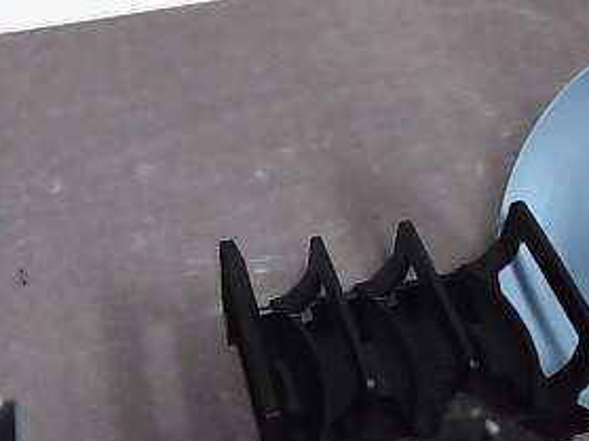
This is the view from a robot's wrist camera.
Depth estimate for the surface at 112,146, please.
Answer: 27.9 in
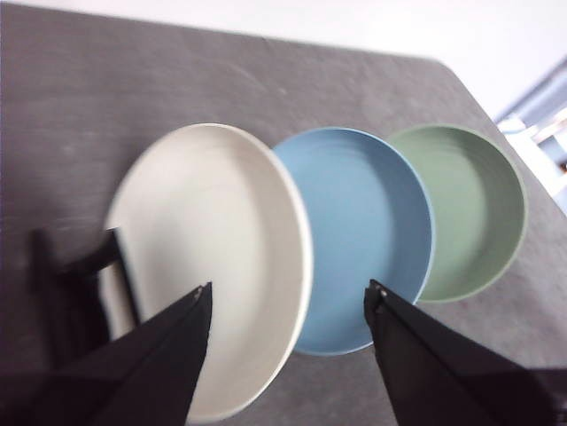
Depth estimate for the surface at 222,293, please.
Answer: 11.5 in
